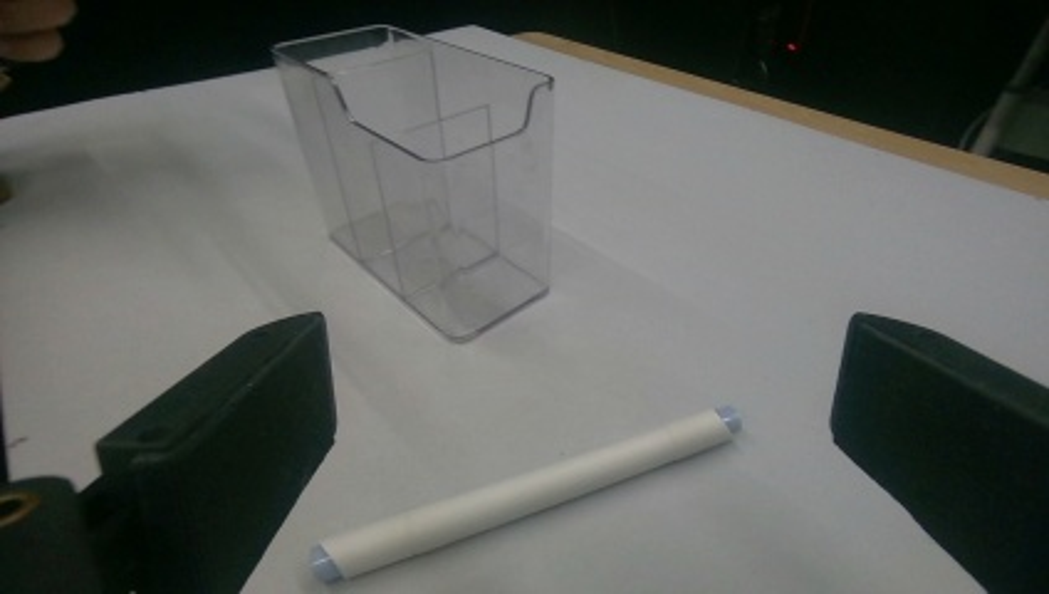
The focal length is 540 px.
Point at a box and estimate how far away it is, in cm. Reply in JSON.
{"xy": [424, 174], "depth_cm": 18.7}
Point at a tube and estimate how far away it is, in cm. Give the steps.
Location: (520, 491)
Opposite edges: (312, 568), (737, 420)
Apparent span = sqrt((737 - 312)^2 + (568 - 420)^2) = 450 px
True span: about 14.7 cm
Distance from the camera = focal length * true span / apparent span = 540 * 14.7 / 450 = 17.6 cm
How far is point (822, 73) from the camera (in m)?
1.762
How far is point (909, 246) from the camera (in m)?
0.294
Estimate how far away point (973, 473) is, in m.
0.067
